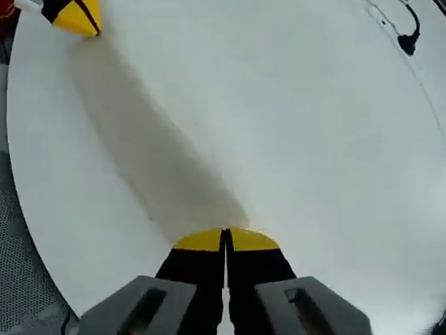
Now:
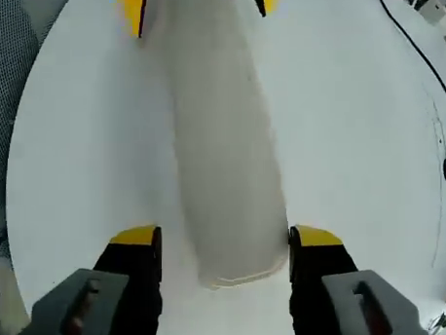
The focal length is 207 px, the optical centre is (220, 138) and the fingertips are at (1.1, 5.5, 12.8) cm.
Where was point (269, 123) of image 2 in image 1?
[178, 129]
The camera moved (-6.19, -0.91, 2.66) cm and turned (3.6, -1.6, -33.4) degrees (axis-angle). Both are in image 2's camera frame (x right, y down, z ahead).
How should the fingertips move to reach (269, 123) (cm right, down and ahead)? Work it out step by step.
Match in image 1: (178, 129)
Lens distortion: small
Corrected for the turn = (178, 129) rotated by (-3.6, 1.6, 33.4) degrees = (192, 121)
Shift in x = 192 - 269 = -77 px
Pixels from centre = 192 - 220 = -28 px
Depth = (focal length · move right - pixels from centre · move ahead) / shift = (207 · (-6.19) - (-28) · 2.66) / (-77) = (-1281.33 - (-74.48)) / (-77) = -1206.85 / (-77) = 15.7 cm
Right of the camera = (x - centre x) · depth / focal length = (269 - 220) · 15.7 / 207 = 3.7 cm
Down from the camera = (y - centre y) · depth / focal length = (123 - 138) · 15.7 / 207 = -1.1 cm
Offset = (right, down, depth) - fingertips = (3.7, -1.1, 15.7) - (1.1, 5.5, 12.8) = (2.6, -6.6, 2.9) cm
Between the fingers? no
